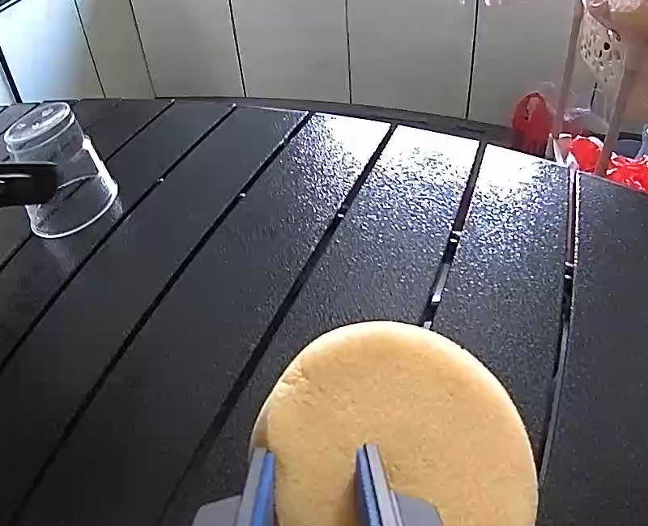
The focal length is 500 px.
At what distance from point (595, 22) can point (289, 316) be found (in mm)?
654

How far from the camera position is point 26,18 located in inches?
44.97

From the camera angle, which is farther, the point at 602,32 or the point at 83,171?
the point at 602,32

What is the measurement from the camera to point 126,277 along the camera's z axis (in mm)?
239

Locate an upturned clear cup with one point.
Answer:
[61,169]

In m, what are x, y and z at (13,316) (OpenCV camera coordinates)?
(-0.164, 0.023, 0.227)

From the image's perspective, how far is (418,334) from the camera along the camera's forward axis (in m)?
0.148

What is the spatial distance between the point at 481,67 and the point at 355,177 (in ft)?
4.424

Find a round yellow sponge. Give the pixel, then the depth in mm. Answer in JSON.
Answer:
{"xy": [402, 438], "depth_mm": 130}

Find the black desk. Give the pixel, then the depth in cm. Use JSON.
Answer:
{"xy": [172, 315], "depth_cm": 21.9}

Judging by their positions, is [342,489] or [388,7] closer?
[342,489]

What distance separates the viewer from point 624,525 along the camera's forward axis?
137 mm

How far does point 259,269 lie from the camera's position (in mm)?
237

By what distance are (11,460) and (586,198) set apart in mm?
326

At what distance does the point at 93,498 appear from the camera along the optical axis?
15.7 cm

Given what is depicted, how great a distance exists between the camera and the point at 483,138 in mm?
1546

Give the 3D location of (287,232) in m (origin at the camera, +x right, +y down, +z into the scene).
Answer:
(-0.018, -0.016, 0.253)

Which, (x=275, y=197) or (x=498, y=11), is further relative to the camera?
(x=498, y=11)

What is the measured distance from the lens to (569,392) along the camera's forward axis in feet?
0.586
